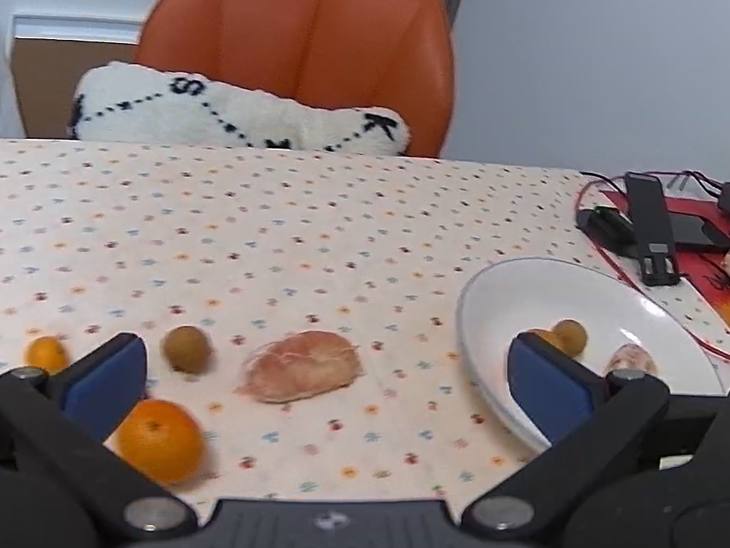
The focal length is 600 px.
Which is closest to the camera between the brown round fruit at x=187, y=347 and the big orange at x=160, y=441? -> Going with the big orange.
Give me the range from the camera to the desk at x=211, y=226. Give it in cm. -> Looks like 45.1 cm.
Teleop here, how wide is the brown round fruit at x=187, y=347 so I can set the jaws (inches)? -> I'd estimate 1.1 in.
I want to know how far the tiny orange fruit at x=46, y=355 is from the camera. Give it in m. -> It's roughly 0.278 m from the lens.
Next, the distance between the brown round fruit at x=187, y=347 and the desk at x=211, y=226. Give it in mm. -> About 151 mm, straight-line.
